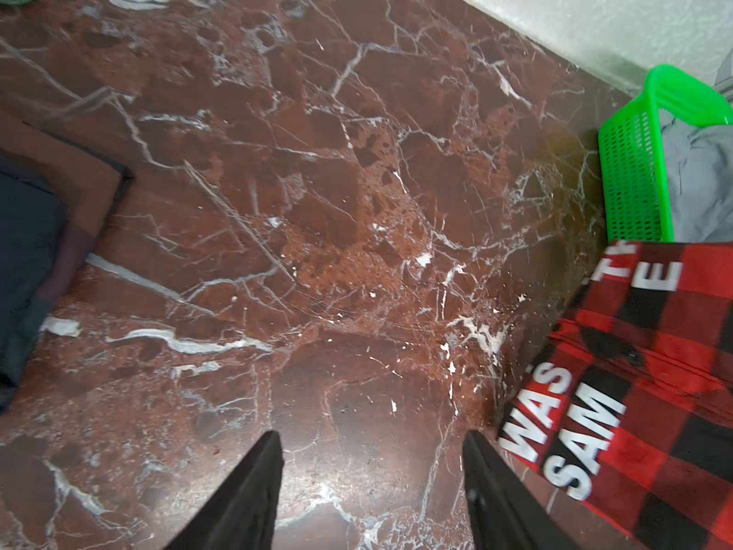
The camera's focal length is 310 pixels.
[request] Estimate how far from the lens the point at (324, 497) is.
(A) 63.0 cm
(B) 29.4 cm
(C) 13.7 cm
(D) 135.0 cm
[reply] (B) 29.4 cm
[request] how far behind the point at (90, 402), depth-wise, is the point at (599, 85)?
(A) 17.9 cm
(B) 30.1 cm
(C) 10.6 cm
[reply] (B) 30.1 cm
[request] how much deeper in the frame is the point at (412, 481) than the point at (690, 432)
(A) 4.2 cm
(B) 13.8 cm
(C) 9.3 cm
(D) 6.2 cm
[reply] (C) 9.3 cm
